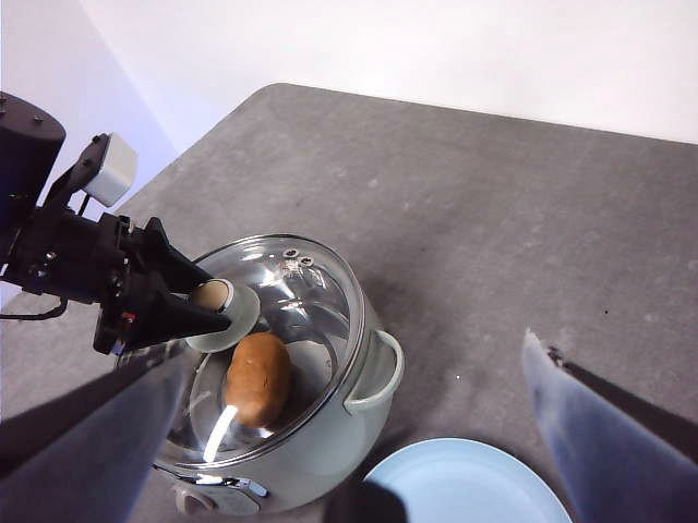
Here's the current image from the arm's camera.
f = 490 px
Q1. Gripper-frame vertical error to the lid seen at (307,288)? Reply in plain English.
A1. In the gripper frame, the vertical correction needed to align with the lid seen at (307,288) is 14.2 centimeters down.

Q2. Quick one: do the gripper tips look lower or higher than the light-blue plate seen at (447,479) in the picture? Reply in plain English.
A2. The gripper tips are higher in the picture.

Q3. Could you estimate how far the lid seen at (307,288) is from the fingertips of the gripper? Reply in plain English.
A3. The gap from the gripper tips to the lid seen at (307,288) is around 38.5 centimeters.

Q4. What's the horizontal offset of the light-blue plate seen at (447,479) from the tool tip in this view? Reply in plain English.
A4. The left-right offset of the light-blue plate seen at (447,479) with respect to the end effector is 8.1 centimeters to the right.

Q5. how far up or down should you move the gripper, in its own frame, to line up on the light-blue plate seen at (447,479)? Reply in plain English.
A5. The TCP, moving up or down in the gripper's frame to center on the light-blue plate seen at (447,479), needs to go 27.2 centimeters down.

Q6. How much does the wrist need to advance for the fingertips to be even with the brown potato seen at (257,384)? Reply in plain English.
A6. For the fingertips to be even with the brown potato seen at (257,384), the arm must advance 26.2 centimeters.

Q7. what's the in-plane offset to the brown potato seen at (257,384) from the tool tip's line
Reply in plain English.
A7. To point right at the brown potato seen at (257,384), I need to shift 9.0 centimeters to the left and 19.5 centimeters down.

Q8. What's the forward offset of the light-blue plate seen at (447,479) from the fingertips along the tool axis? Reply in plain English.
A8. Along where the gripper points, the separation between its tips and the light-blue plate seen at (447,479) is 22.6 centimeters.

